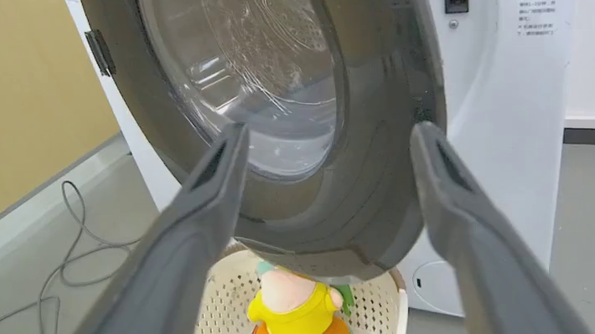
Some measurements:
Operator: The spot at 27,223 and the spot at 229,173: which one is nearer to the camera?
A. the spot at 27,223
B. the spot at 229,173
Robot: B.
Operator: Using depth, how far is the spot at 79,213 from the spot at 156,317?
A. 71.3 centimetres
B. 42.1 centimetres
C. 204.2 centimetres
D. 120.7 centimetres
Robot: D.
Operator: Estimate how far from the lens the spot at 502,49 is.
A. 20.6 centimetres
B. 36.2 centimetres
C. 11.8 centimetres
Robot: B.
Operator: Determine whether the spot at 348,326 is positioned at a distance of less than 100 centimetres from the camera.
A. No
B. Yes
Robot: B.
